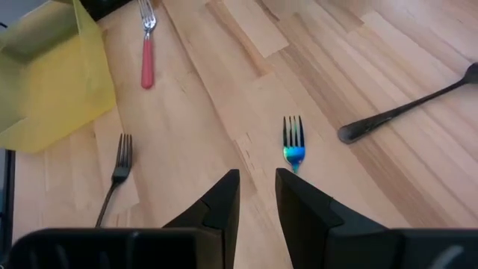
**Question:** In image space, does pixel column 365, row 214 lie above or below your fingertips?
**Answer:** In the photo, pixel column 365, row 214 is below the fingertips.

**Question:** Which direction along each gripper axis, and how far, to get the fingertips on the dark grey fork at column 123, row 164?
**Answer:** The fingertips will meet the dark grey fork at column 123, row 164 after a gripper-frame move of 6.5 in to the left, 3.8 in down and 7.7 in forward.

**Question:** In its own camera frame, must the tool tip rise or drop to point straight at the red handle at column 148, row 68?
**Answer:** Head up to aim at the red handle at column 148, row 68.

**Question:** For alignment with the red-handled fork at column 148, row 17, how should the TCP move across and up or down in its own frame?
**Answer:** Shift it 7.0 in to the left and 4.1 in up.

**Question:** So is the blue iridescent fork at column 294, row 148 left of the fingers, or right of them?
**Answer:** Right.

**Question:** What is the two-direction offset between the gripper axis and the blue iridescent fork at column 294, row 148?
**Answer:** To center the blue iridescent fork at column 294, row 148 on the tool axis, the gripper moves 2.1 in to the right and 2.1 in down.

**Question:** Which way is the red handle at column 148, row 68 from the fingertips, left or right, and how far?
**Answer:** My estimate is 6.1 in to the left.

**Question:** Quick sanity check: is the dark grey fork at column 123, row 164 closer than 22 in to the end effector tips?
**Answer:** Yes

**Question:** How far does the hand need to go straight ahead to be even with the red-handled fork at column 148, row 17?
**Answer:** Estimated 15.8 in.

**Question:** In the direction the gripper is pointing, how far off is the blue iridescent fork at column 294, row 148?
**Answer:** Roughly 6.2 in ahead of the tips.

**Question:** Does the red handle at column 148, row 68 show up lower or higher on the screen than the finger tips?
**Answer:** The red handle at column 148, row 68 is higher in the 2D image.

